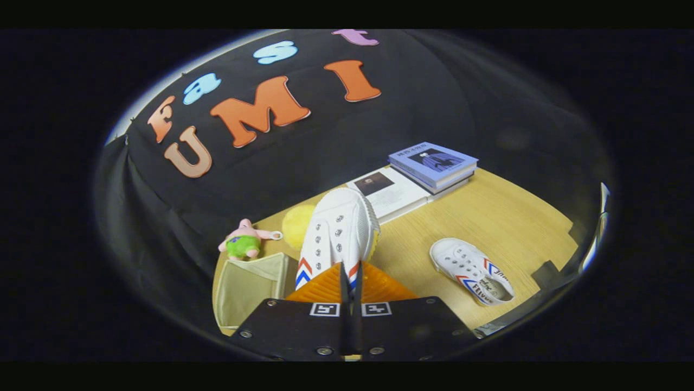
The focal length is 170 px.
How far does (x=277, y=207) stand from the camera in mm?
757

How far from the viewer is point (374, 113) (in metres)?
0.58

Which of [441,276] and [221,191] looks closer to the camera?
[441,276]

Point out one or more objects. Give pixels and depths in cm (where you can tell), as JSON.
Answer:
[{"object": "white book", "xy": [391, 196], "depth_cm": 43.2}, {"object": "beige storage box", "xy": [250, 287]}, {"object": "white canvas shoe", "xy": [337, 231]}, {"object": "yellow ball", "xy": [297, 225], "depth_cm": 41.4}, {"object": "wooden table", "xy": [505, 228]}]

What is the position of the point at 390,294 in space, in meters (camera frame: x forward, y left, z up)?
(0.083, -0.040, -0.063)

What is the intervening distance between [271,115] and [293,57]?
23.8cm

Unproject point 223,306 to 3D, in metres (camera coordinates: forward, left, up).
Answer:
(0.239, 0.207, -0.236)

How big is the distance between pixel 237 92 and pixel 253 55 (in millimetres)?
153

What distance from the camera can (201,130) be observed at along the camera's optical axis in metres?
0.53

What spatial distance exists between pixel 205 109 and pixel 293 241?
1.985 feet

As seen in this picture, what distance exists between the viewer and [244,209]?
0.75 m

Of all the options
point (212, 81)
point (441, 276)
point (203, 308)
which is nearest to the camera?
point (441, 276)

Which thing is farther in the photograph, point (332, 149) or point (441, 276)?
point (332, 149)

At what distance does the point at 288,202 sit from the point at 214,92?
0.58m

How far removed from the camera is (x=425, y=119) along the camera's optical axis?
60.2 centimetres

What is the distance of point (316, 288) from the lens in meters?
0.10

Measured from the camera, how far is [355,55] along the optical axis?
18.12 inches

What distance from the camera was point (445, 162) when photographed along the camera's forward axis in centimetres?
37.0
